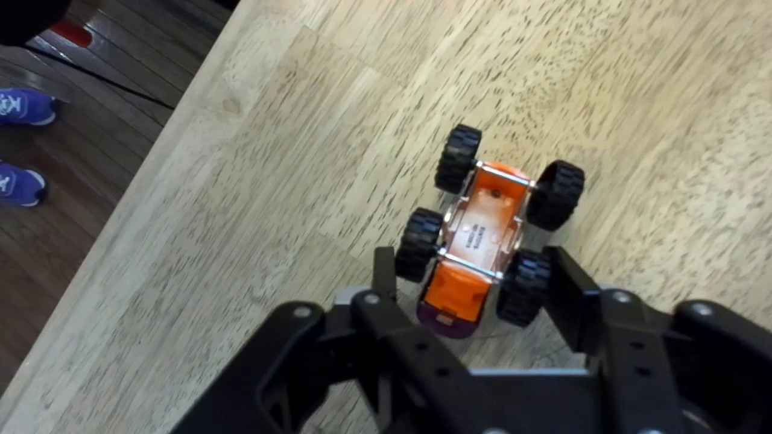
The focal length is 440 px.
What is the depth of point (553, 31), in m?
0.198
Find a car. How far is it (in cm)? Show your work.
Position in the image: (462, 257)
Edges: (447, 336), (510, 166)
Size in pixels = sqrt((510 - 447)**2 + (336 - 166)**2) = 181 px
Physical size ~ 7.0 cm
Depth = focal length * physical size / size in pixels = 440 * 7.0 / 181 = 17.0 cm
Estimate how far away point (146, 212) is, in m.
0.238
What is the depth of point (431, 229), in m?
0.165
